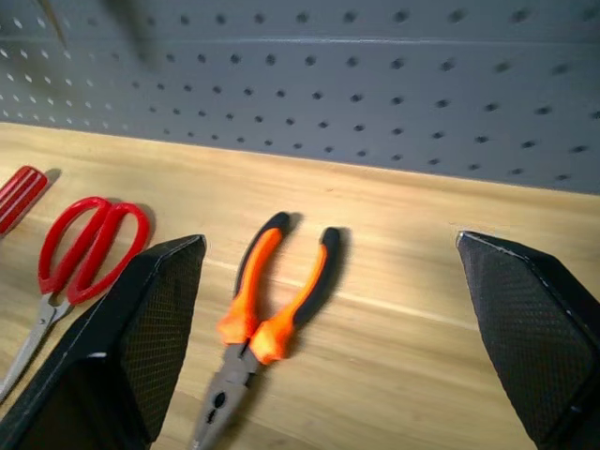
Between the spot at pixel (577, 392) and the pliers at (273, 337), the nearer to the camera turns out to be the spot at pixel (577, 392).
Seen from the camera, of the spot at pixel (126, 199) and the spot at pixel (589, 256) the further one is the spot at pixel (126, 199).
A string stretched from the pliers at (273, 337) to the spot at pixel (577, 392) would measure 15.9 centimeters.
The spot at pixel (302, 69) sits 21.6 centimeters from the camera.
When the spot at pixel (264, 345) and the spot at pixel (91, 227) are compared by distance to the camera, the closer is the spot at pixel (264, 345).
